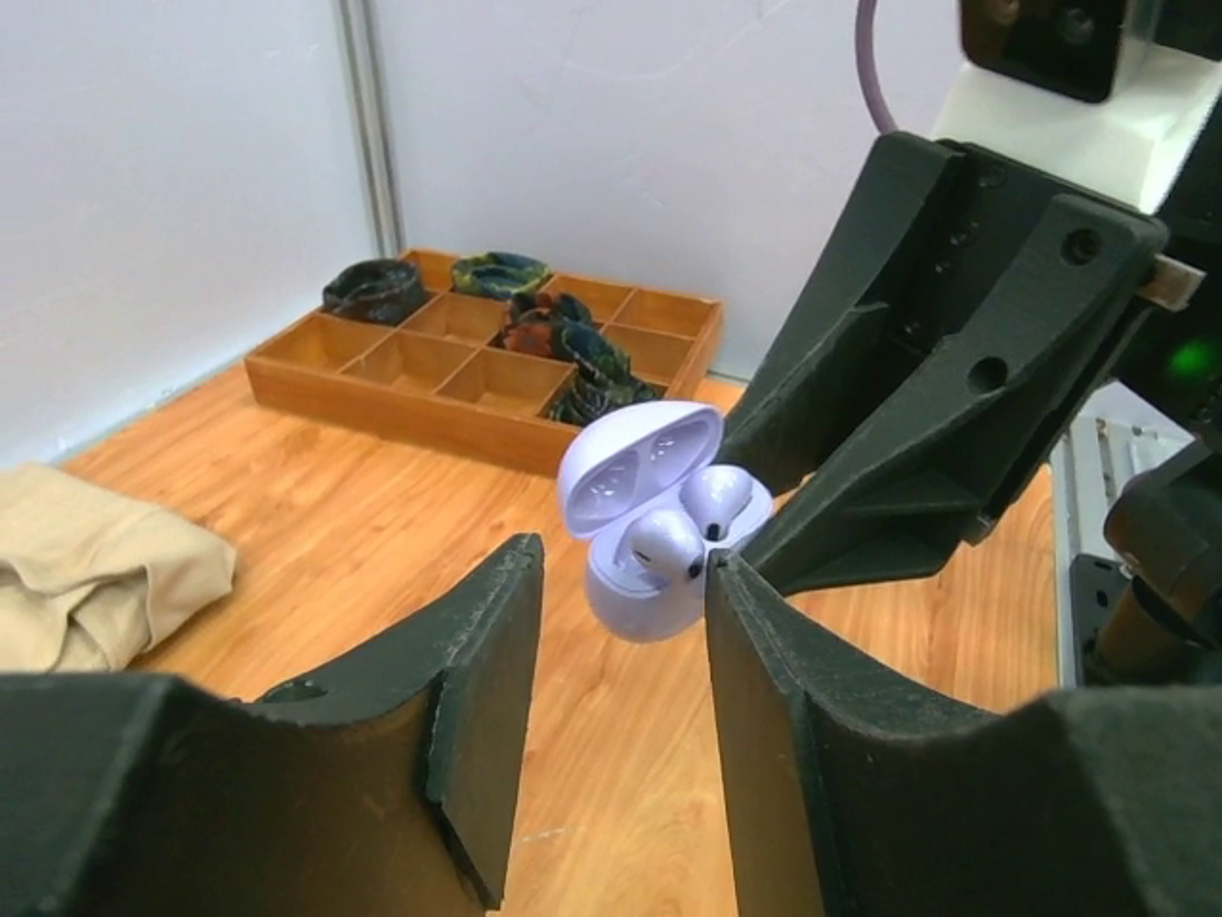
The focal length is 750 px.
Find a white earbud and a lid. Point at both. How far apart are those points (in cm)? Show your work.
White earbud: pixel (715, 495), depth ~ 16.3 cm
Lid: pixel (638, 449), depth ~ 16.0 cm
Difference in the image plane ~ 1.9 cm
Depth difference = 16.3 - 16.0 = 0.3 cm
Distance = sqrt(difference in the image plane**2 + depth difference**2) = sqrt(1.9**2 + 0.3**2) = 1.9 cm
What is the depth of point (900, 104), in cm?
60.4
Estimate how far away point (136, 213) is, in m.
0.602
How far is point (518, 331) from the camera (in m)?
0.622
